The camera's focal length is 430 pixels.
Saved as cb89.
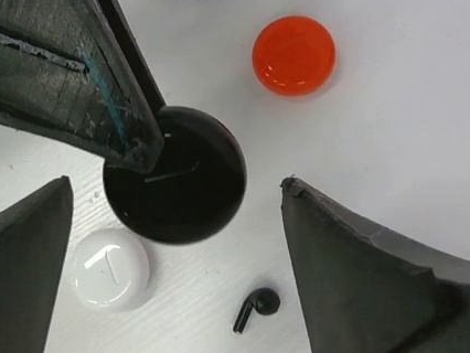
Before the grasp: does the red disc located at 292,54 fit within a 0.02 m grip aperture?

No.

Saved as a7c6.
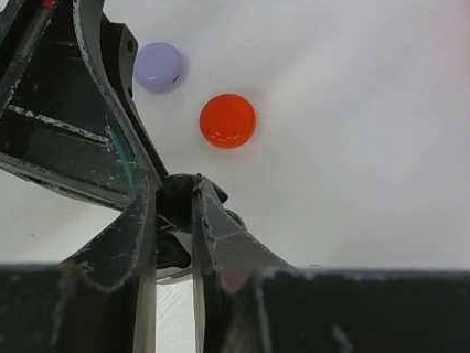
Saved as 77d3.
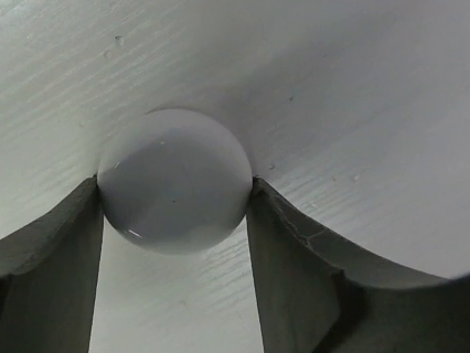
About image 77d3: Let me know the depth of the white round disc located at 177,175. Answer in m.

0.128 m.

